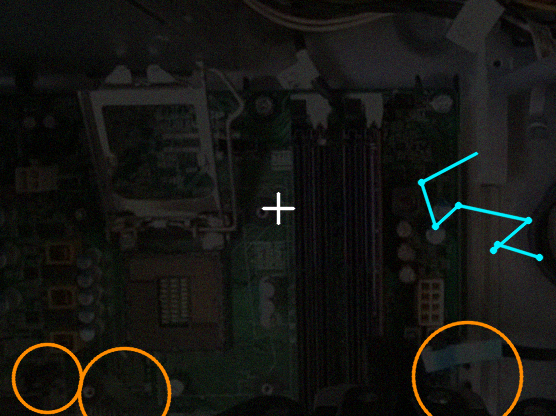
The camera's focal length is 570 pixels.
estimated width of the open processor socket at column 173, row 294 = 4.0 cm.
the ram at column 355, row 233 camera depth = 22.8 cm.
